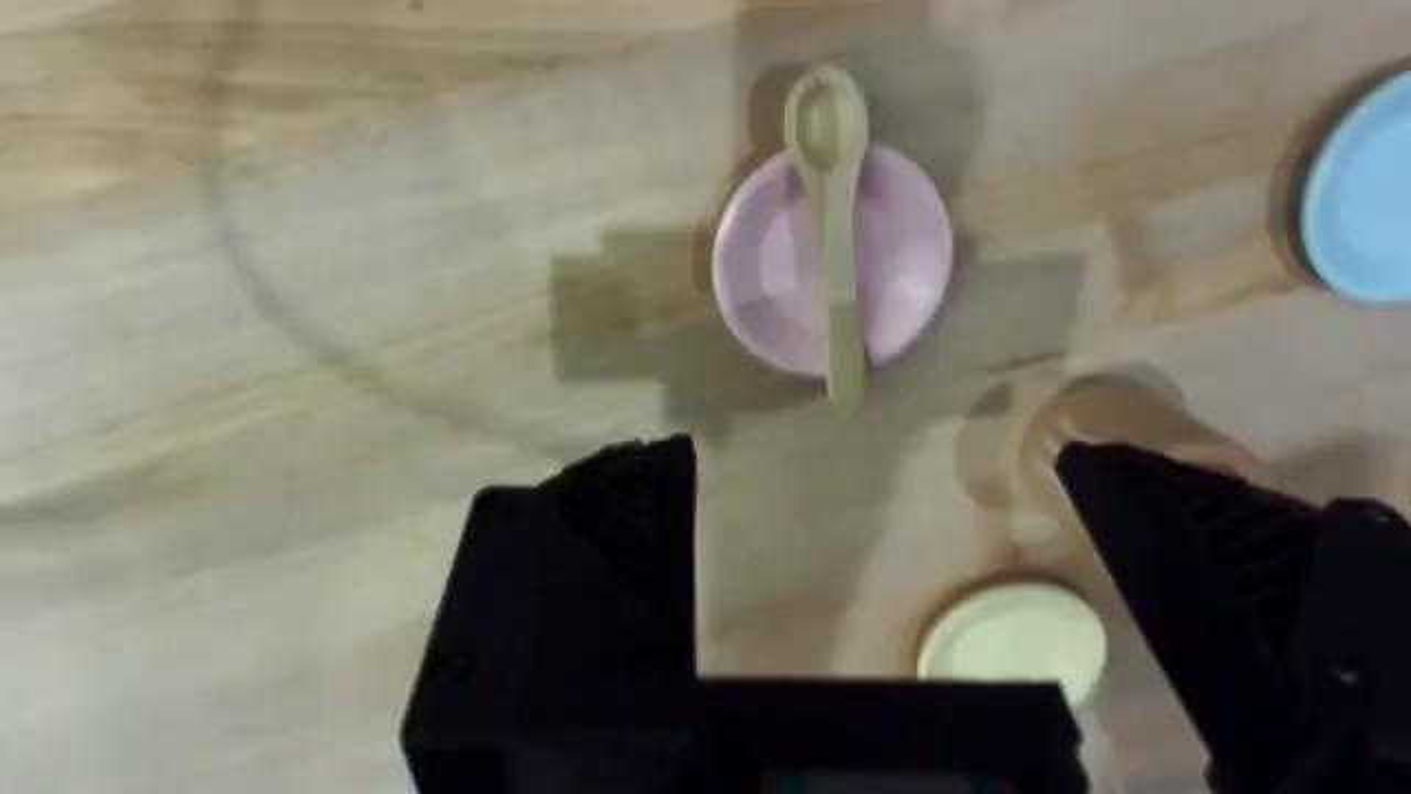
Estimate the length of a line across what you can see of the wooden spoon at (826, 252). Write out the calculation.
Physical size ≈ 10.3 cm
Edges: (826, 65), (826, 387)
Apparent size = 387 - 65 = 322 px
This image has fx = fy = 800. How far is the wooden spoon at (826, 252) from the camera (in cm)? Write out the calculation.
Depth = focal length * physical size / apparent size = 800 * 10.3 / 322 = 25.6 cm
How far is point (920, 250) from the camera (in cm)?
26.7
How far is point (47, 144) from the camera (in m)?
0.243
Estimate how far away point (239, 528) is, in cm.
29.9
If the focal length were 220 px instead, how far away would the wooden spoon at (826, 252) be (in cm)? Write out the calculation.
Depth = focal length * physical size / apparent size = 220 * 10.3 / 322 = 7.0 cm
